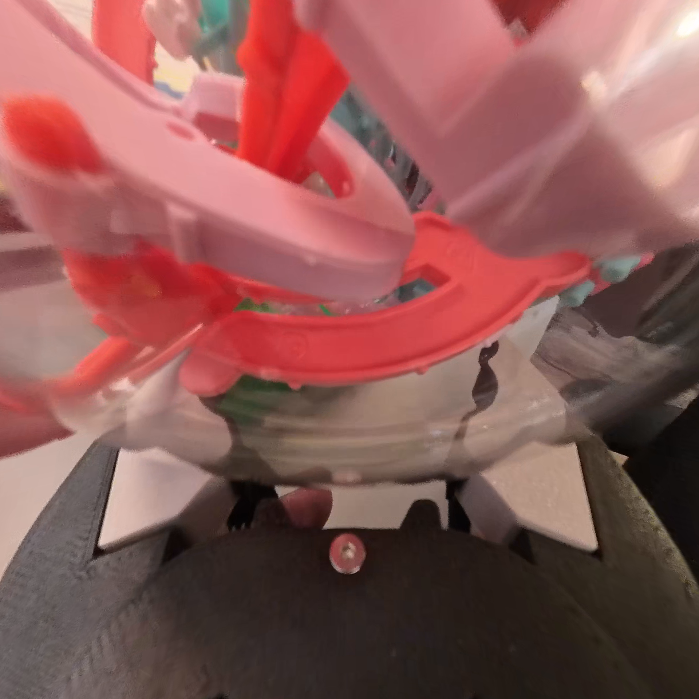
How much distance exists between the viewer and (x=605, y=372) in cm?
9.0

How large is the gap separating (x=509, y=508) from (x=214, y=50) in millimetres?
103

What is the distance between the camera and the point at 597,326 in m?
0.086

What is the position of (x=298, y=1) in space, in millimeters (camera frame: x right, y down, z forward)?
(-5, -32, 27)

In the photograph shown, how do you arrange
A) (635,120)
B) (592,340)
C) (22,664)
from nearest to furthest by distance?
1. (635,120)
2. (22,664)
3. (592,340)

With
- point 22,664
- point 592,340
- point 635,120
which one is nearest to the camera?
point 635,120

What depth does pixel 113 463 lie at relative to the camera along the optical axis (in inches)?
2.67

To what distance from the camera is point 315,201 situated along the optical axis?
4.1 cm

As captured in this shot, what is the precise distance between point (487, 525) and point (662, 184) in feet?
0.222

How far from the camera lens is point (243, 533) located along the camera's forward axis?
52 millimetres

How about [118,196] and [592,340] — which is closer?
[118,196]

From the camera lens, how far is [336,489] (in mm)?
265

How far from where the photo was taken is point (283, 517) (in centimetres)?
5.8

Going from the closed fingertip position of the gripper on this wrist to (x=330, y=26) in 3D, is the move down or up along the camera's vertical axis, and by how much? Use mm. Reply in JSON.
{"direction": "up", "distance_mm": 16}

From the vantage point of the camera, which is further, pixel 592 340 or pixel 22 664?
pixel 592 340

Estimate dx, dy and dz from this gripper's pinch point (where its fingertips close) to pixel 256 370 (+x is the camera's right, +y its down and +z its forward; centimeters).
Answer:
(-1.6, 1.9, -10.0)

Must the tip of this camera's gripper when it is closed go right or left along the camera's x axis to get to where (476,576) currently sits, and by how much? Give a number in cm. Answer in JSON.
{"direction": "right", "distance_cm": 2.0}

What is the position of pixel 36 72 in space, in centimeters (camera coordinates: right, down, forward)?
(-2.2, -1.9, 2.1)

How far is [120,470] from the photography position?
0.218 ft

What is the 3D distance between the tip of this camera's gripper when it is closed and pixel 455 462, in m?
0.100

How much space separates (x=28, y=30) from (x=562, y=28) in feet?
0.116

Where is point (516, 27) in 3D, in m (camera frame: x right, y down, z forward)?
(0.011, -0.022, 0.020)

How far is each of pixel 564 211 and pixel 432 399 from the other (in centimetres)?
5.4

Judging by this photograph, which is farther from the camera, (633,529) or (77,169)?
(633,529)

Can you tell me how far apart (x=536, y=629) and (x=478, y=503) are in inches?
0.97

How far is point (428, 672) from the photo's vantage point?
38 millimetres
